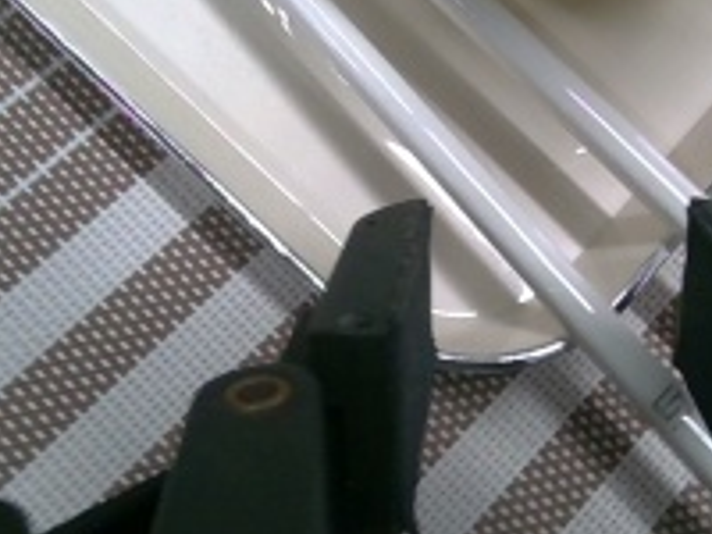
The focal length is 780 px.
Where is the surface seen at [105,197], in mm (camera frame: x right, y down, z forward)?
(-40, -12, 135)

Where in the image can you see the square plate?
[94, 5]

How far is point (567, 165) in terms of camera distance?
0.433ft

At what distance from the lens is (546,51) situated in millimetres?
133

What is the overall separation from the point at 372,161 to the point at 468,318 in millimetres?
31

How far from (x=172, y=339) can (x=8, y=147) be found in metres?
0.042

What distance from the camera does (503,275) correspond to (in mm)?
130

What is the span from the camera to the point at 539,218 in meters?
0.131

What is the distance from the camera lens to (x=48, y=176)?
135 millimetres

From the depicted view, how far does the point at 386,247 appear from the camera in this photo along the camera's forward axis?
88 millimetres

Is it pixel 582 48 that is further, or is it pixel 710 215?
pixel 582 48

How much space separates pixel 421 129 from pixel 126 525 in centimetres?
8.1

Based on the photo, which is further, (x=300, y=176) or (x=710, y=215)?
(x=300, y=176)

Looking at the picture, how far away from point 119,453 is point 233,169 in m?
0.048

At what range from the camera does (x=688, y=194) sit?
0.403ft

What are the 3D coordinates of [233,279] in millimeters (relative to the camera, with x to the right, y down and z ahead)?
(-19, 2, 132)

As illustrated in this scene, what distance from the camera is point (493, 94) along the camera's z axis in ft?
0.441
